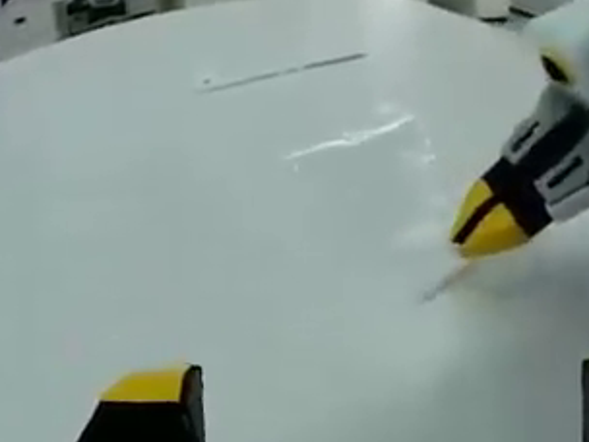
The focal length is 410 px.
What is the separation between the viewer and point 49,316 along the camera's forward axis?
0.27 m

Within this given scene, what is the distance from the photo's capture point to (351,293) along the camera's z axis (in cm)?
27.6

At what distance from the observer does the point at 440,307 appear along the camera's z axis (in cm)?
26.1

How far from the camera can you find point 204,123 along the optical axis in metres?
0.47

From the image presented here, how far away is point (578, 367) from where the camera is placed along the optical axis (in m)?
0.21

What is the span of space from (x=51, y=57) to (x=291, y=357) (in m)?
0.90

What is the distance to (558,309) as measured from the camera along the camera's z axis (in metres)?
0.24

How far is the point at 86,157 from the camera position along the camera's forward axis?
430 mm

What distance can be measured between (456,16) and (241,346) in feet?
3.24

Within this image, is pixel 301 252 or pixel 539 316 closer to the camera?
pixel 539 316

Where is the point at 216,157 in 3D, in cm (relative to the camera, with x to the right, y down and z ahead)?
(-8.2, -6.2, 41.5)

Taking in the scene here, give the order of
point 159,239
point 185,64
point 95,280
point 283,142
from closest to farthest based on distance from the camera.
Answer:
point 95,280 → point 159,239 → point 283,142 → point 185,64

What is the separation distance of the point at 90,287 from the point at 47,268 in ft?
0.18

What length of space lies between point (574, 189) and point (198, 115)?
420 mm

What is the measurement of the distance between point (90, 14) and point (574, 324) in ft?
15.54

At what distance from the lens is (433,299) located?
10.49 inches

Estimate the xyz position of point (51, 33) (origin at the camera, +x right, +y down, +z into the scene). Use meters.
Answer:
(-1.404, -0.942, 1.802)

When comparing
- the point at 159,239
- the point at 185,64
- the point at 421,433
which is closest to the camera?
the point at 421,433

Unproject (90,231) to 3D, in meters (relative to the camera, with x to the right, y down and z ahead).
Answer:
(-0.185, 0.013, 0.337)

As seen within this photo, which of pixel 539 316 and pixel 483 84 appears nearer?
pixel 539 316

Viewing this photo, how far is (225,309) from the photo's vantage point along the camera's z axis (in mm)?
272

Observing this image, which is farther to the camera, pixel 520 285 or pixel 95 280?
pixel 95 280

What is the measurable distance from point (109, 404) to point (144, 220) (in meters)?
0.28
